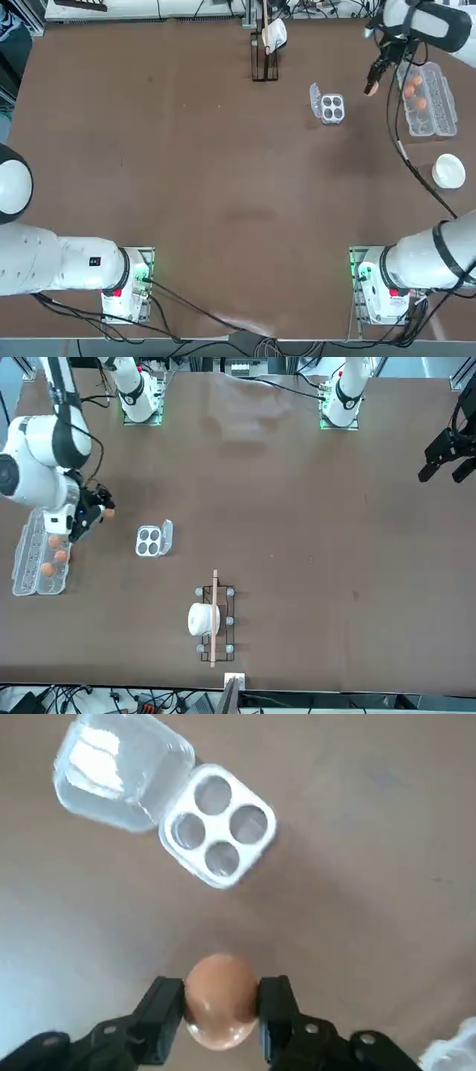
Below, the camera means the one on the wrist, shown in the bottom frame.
Prompt: Looking at this photo, what's the depth of the orange-brown egg at pixel (221, 999)? In centimetres, please. Reply in plain English.
Response: I'd say 13 centimeters.

Prompt: Depth to the surface at (421, 738), please. In centimetres, please. Reply in plain English.
Response: Estimated at 28 centimeters.

Prompt: What is the distance between the camera and the surface at (198, 990)? In centimetres, please. Reply in plain English.
Response: About 13 centimeters.

Prompt: Please determine whether the surface at (123, 914) is closer to the camera than the surface at (382, 868). Reply YES or NO.
Response: NO.

Prompt: In this picture, how far from the camera is the surface at (237, 770)? In centimetres, please. Reply in plain English.
Response: Roughly 32 centimeters.

